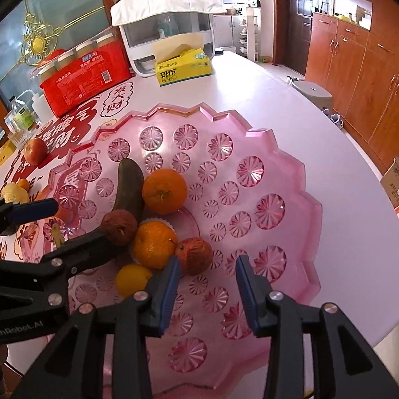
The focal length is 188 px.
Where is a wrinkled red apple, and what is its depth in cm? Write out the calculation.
Pixel: (194, 256)
Edges: (188, 238), (201, 272)
Size in the image = √((201 - 188)² + (272 - 238)²) = 36 px
Actual size ≈ 3.0 cm
Distance = focal length · actual size / size in the image = 188 · 3.0 / 36 = 15.7 cm
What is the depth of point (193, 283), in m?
0.153
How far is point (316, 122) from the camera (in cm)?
26.0
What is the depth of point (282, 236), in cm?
12.3
